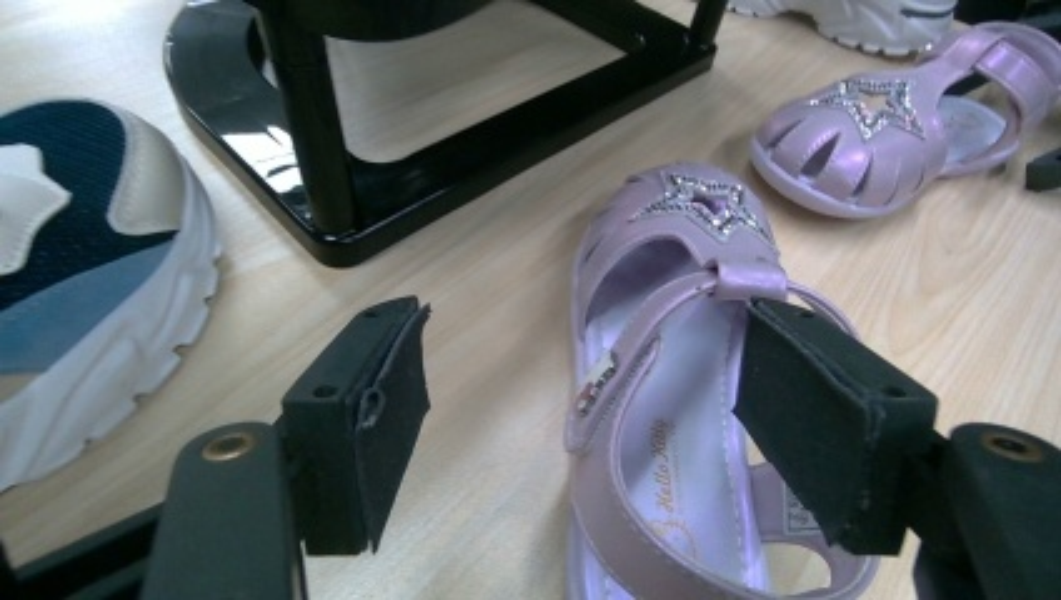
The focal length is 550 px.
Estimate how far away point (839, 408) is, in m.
0.072
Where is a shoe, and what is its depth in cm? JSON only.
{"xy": [108, 243], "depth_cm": 14.9}
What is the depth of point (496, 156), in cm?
23.5
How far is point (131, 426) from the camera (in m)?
0.159
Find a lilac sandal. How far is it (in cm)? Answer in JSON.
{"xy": [849, 156], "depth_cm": 22.3}
